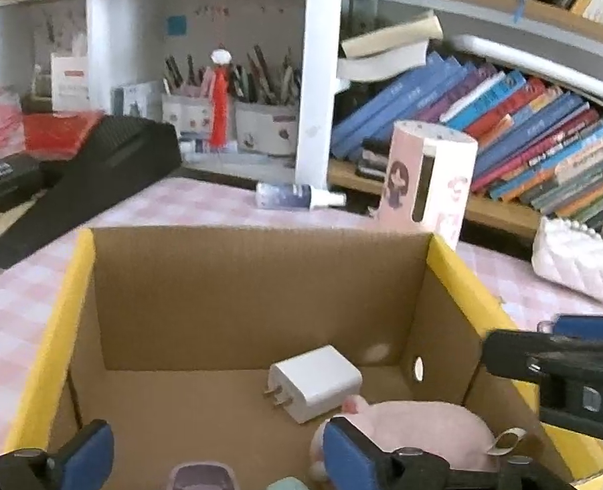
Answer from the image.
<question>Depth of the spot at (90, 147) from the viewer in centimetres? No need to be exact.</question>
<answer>That's 66 cm.</answer>
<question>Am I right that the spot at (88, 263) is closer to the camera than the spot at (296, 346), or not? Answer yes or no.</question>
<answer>Yes.</answer>
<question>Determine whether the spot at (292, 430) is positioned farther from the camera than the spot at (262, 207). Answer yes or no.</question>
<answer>No.</answer>
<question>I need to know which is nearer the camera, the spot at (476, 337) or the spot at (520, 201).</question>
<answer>The spot at (476, 337) is closer.</answer>
